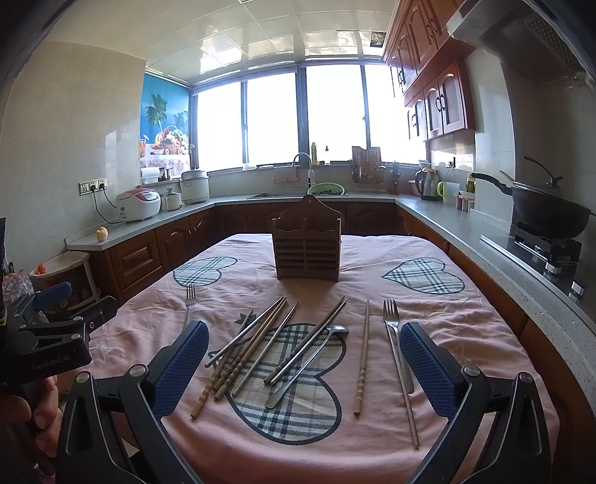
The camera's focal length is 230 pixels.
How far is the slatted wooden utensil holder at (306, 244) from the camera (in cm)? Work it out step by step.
Actual size ≈ 15.0 cm
Edge pixels: (272, 236), (340, 239)
Size in the image = sqrt((340 - 272)^2 + (239 - 236)^2) = 68 px
Depth = focal length * actual size / size in the image = 230 * 15.0 / 68 = 50.7 cm
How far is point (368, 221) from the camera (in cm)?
163.0
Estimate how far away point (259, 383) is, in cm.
25.4
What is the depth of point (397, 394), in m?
0.218
